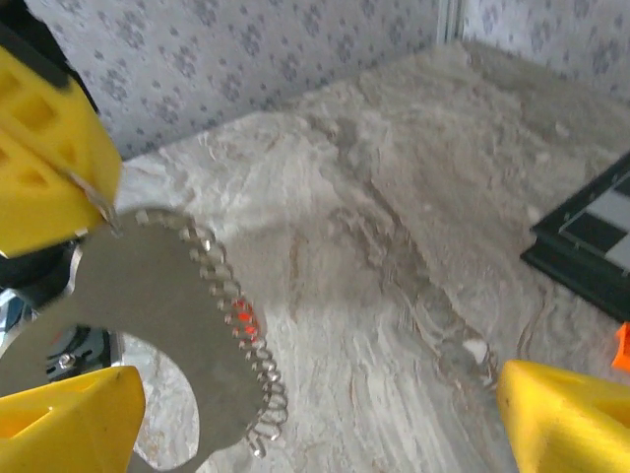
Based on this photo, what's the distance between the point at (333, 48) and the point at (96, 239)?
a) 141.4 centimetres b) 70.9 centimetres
b

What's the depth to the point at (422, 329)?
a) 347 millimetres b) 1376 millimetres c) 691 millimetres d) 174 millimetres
a

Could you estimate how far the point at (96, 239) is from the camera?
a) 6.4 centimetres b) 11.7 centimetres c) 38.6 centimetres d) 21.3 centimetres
b

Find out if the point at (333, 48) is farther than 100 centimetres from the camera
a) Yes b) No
b

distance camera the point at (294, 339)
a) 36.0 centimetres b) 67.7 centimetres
a

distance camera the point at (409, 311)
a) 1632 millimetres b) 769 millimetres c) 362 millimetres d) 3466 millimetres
c

